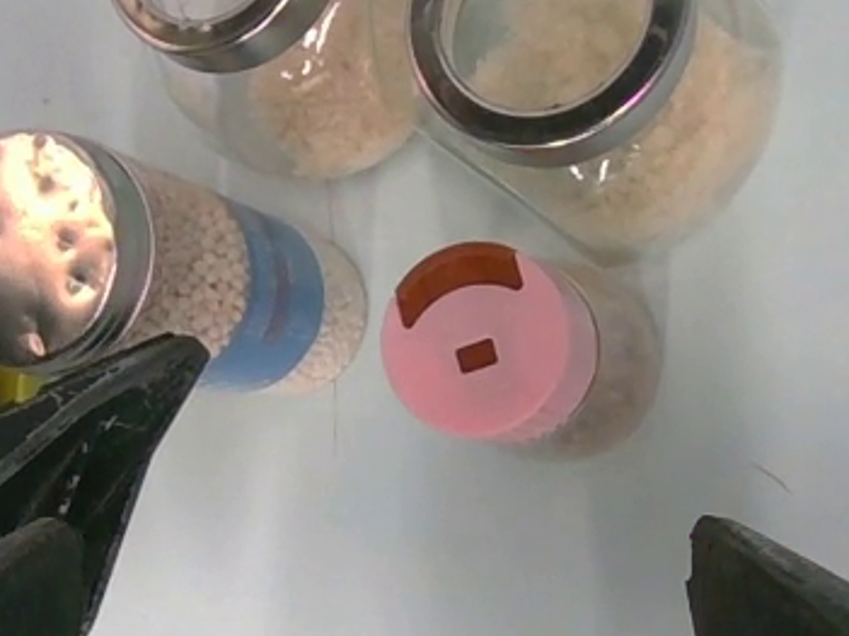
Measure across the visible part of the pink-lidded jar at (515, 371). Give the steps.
Physical size ≈ 4.3 cm
Endpoints: (497, 443), (543, 263)
Size in pixels = √((543 - 497)² + (443 - 263)²) = 186 px
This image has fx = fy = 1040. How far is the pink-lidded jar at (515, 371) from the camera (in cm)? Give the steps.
Distance = focal length · physical size / size in pixels = 1040 · 4.3 / 186 = 24.0 cm
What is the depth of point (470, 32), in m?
0.253
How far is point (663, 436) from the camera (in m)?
0.333
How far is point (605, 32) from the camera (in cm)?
24.3
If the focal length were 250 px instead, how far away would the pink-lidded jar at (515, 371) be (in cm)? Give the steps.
Distance = focal length · physical size / size in pixels = 250 · 4.3 / 186 = 5.8 cm
